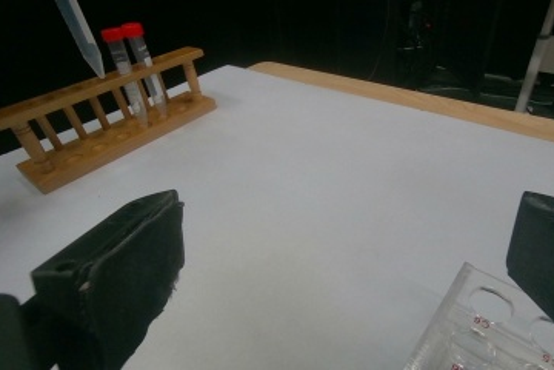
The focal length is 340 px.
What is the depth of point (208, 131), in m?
0.438
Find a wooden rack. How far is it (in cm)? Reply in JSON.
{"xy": [60, 165], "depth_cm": 37.1}
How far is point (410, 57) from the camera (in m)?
1.770
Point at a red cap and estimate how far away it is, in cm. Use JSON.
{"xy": [133, 30], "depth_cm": 37.3}
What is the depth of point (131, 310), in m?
0.066
